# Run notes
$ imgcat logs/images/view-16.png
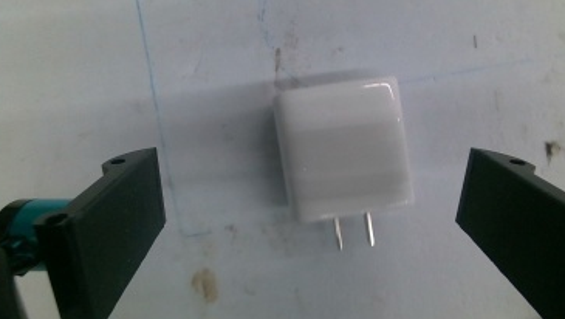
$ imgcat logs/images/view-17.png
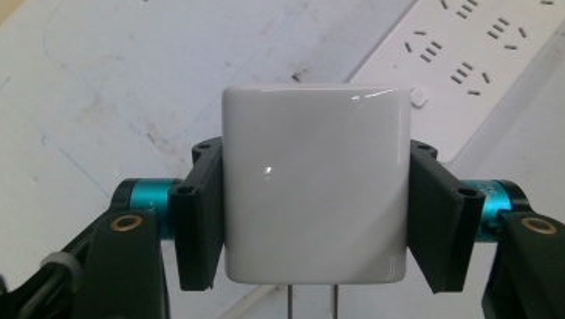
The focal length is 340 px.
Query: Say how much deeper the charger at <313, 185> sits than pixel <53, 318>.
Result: By about 2.7cm.
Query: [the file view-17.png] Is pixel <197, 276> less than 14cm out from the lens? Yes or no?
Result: yes
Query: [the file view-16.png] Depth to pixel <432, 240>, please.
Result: 14.8cm or so.
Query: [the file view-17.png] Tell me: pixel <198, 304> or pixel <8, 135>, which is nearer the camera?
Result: It looks like pixel <198, 304> is nearer.
